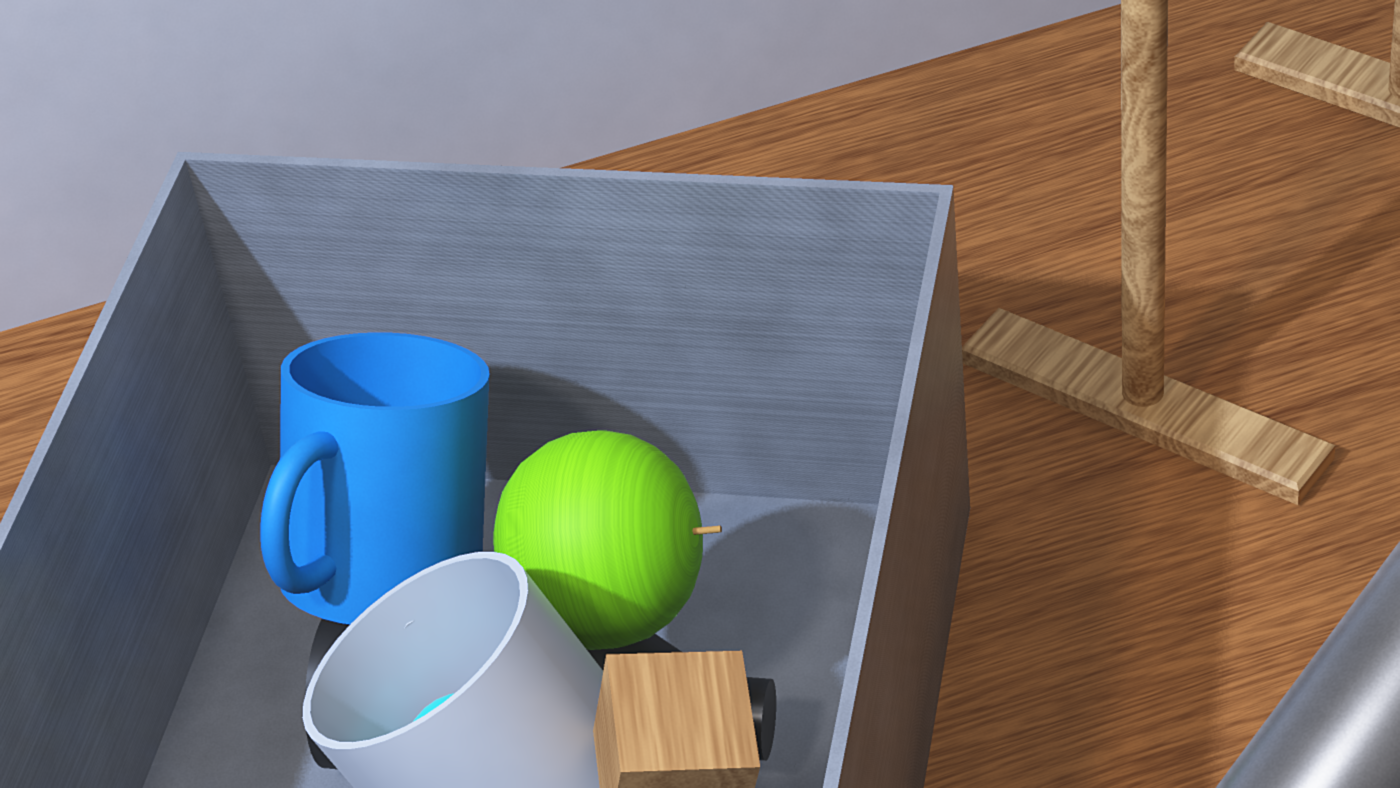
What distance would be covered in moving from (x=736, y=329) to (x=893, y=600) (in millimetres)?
193

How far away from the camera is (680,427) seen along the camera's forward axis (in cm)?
120.2

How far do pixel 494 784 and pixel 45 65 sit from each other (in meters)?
0.450

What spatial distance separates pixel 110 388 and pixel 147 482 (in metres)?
0.054

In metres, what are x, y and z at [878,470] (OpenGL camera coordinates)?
(0.071, -0.031, -1.198)

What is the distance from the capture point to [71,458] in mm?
1059

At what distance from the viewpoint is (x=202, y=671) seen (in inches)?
46.56

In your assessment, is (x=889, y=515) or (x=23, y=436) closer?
(x=889, y=515)

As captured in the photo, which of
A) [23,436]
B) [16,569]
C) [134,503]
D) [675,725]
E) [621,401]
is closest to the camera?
[675,725]

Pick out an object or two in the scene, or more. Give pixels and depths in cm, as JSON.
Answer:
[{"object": "mug", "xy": [431, 659], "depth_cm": 104.3}]

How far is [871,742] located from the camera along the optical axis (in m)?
0.964

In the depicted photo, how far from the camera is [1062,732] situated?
1121 millimetres

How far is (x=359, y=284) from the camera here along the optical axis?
117.8 centimetres

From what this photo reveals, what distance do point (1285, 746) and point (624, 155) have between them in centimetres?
72.2

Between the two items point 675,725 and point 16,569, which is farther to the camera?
point 16,569

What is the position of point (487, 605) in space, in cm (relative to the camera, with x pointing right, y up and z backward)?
(-7.3, -7.3, -103.3)

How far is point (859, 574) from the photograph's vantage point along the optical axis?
46.66 inches

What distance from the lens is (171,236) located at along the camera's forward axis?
1.139 m
